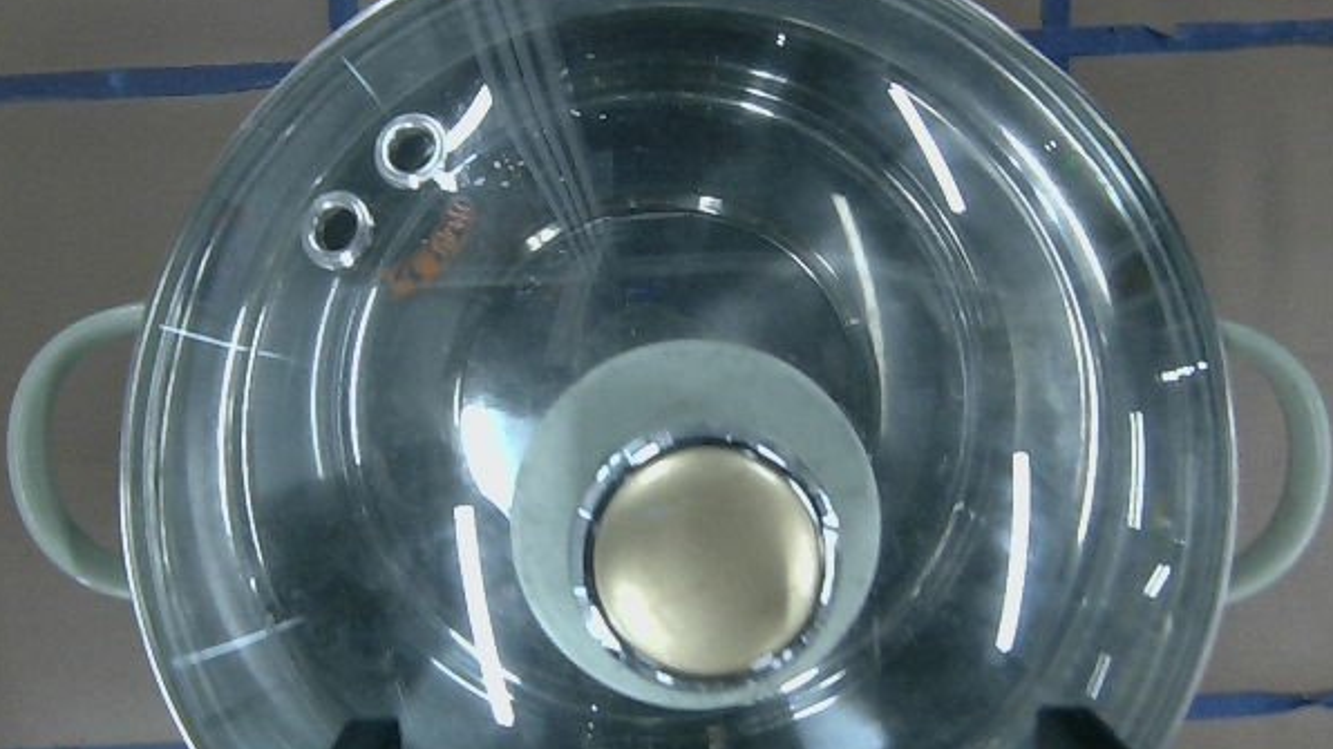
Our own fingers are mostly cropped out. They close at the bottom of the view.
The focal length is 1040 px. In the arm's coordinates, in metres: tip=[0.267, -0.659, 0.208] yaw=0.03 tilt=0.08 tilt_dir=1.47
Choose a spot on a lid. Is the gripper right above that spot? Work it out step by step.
Lid: pixel (678, 394)
Spot straight below the gripper: (705, 703)
Gap right in the picture: about -0.002 m
Gap up in the picture: about 0.051 m
Picture right, in the arm's axes = (cos(yaw), sin(yaw)) = (cos(0.03), sin(0.03)) = (1.000, 0.030)
Picture up, in the arm's axes = (-sin(yaw), cos(yaw)) = (-0.030, 1.000)
Move = gap right * picture right + gap up * picture up = -0.002 * (1.000, 0.030) + 0.051 * (-0.030, 1.000) = (-0.004, 0.051) m
New position = tip + move = (0.267, -0.659) + (-0.004, 0.051) = (0.263, -0.608) m
Distance to move = sqrt((-0.004)^2 + 0.051^2) = 0.051 m
Lined up (within 0.02 m)? 0.051 >= 0.02, so no
